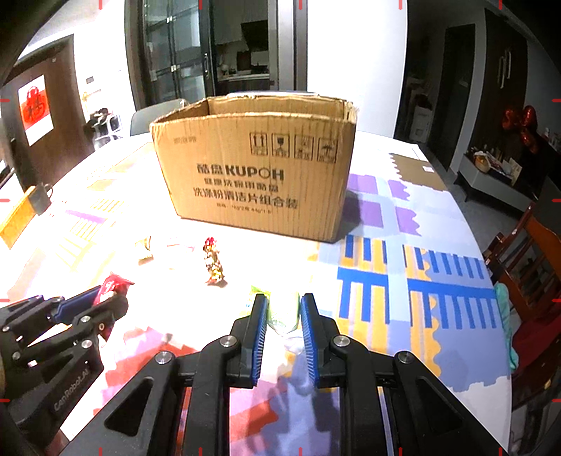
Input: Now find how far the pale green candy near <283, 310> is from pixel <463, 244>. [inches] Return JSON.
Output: {"value_in": 12.7}
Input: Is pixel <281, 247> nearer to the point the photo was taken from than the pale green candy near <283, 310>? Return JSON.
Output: {"value": false}
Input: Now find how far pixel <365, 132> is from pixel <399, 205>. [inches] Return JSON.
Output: {"value_in": 45.7}
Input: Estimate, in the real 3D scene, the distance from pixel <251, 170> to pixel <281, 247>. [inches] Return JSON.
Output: {"value_in": 3.9}
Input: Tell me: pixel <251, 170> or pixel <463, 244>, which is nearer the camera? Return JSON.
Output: {"value": "pixel <251, 170>"}
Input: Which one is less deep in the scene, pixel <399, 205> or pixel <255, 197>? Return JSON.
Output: {"value": "pixel <255, 197>"}
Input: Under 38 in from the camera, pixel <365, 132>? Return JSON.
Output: {"value": false}
